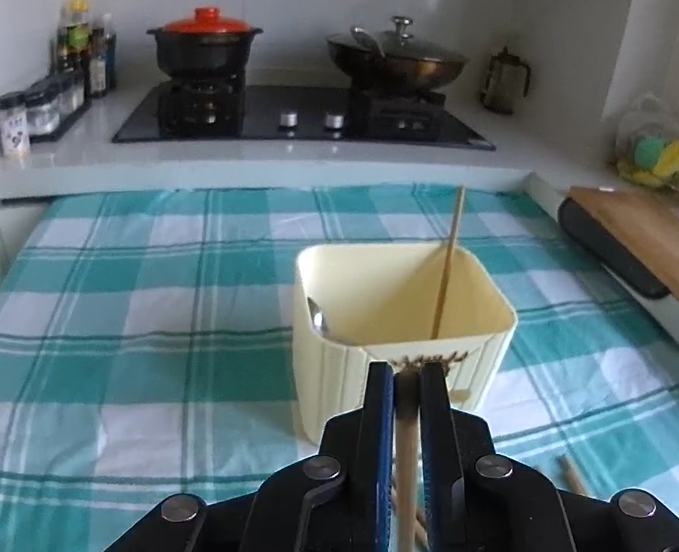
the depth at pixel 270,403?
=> About 405 mm.
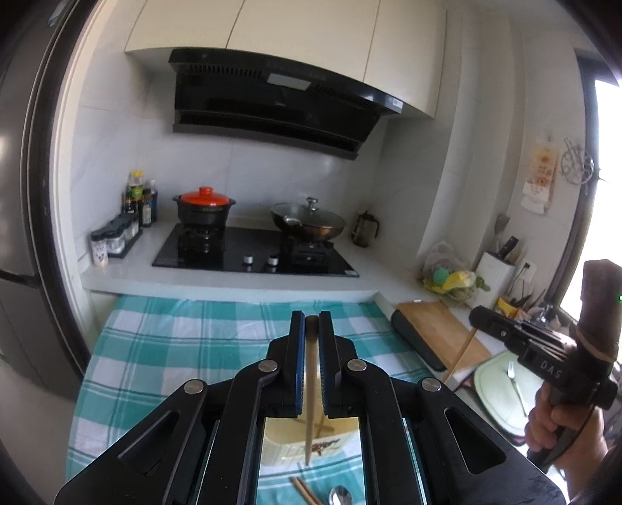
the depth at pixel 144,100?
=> About 723 mm.
